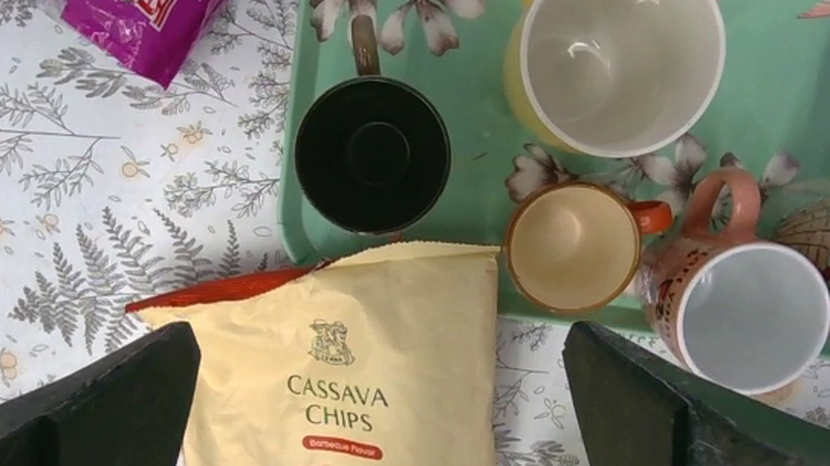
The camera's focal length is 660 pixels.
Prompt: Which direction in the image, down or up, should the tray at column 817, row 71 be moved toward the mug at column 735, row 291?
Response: down

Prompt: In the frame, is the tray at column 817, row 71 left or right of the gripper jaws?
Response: right

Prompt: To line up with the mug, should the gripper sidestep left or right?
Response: right

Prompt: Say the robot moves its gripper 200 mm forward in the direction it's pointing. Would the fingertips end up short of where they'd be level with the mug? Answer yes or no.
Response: no

